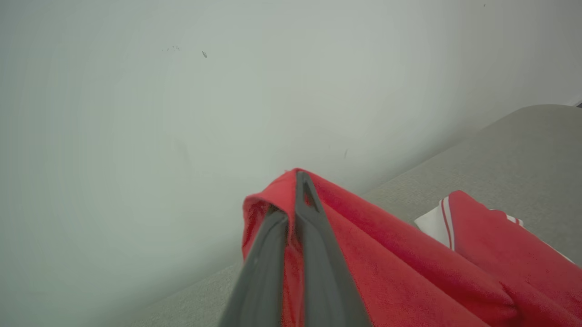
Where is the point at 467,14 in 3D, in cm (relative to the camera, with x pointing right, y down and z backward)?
(36.3, -33.2, -43.1)

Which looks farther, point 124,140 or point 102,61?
point 124,140

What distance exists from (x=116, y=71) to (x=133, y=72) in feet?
0.066

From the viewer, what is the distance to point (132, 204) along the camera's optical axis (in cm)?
33.6

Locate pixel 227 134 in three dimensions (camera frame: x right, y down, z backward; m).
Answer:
(-0.105, -0.063, -0.353)

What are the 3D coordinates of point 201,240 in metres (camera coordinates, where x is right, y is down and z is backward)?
(-0.171, 0.126, -0.409)

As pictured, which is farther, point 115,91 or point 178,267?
point 178,267

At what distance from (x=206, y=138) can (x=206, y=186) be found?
3.32 inches

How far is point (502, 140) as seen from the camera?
1.413ft

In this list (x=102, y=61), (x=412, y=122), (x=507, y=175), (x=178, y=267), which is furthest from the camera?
(x=412, y=122)

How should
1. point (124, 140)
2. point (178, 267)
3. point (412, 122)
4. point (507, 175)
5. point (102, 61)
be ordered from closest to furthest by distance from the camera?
point (102, 61) < point (124, 140) < point (507, 175) < point (178, 267) < point (412, 122)

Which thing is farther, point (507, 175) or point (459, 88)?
point (459, 88)

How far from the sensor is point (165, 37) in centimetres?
27.2

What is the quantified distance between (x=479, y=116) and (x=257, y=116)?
0.616 metres

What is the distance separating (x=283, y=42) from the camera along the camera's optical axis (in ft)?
1.076

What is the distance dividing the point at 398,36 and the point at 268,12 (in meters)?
0.248

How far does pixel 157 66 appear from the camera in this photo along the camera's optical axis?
281mm

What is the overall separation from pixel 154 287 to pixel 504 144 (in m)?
0.740

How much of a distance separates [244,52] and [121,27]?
0.496 ft

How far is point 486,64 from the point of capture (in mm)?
513

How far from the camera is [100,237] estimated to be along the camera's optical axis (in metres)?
0.336

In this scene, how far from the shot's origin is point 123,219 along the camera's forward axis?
1.115 ft

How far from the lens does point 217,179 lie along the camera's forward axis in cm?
37.6
